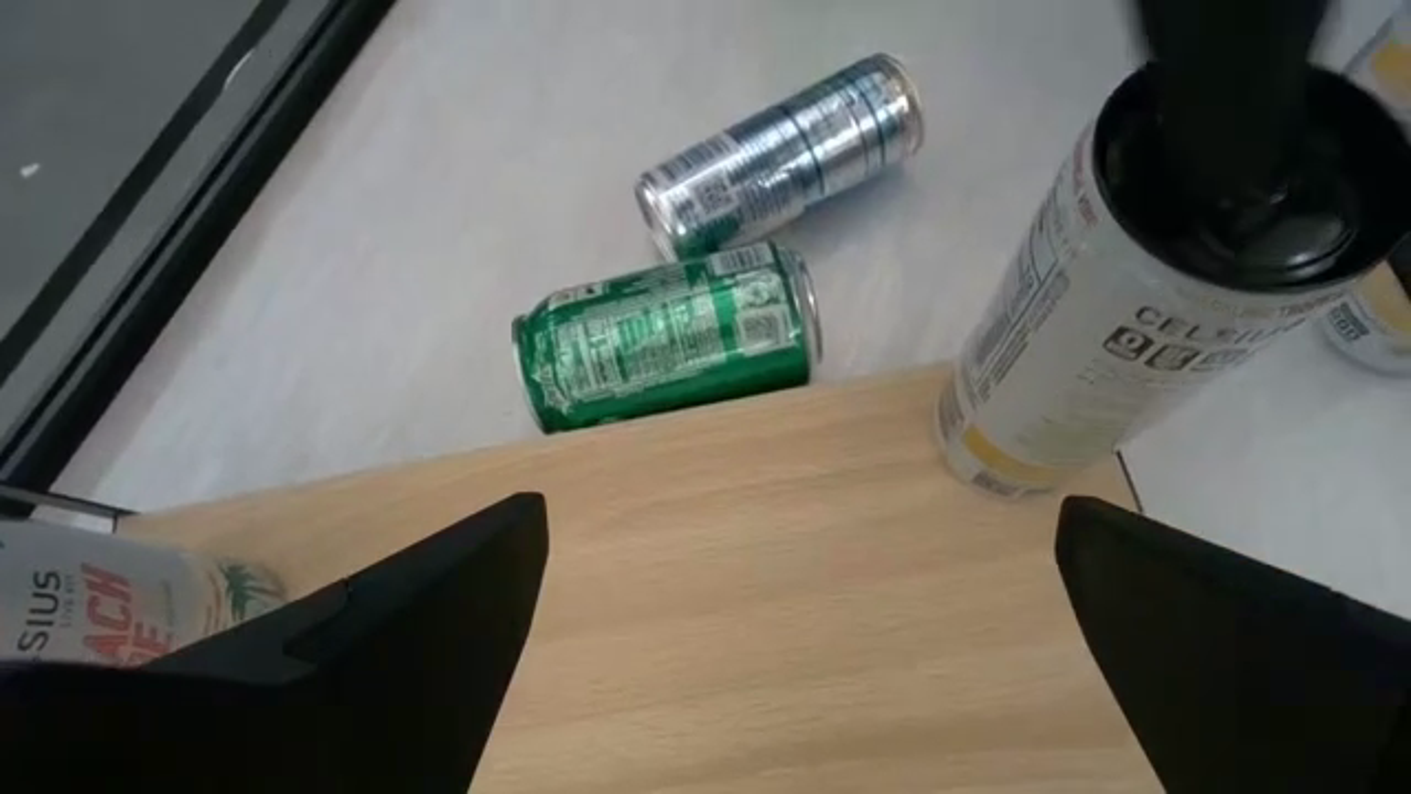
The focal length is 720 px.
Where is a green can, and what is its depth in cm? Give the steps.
Pixel: (669, 338)
Opposite edges: (519, 366), (813, 307)
Size in the image = √((813 - 519)² + (366 - 307)²) = 300 px
Actual size ≈ 12.2 cm
Distance = focal length · actual size / size in the image = 720 · 12.2 / 300 = 29.3 cm
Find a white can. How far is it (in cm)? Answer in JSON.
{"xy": [111, 598], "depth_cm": 20.3}
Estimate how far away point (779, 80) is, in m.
0.399
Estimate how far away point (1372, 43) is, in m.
0.331
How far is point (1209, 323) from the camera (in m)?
0.132
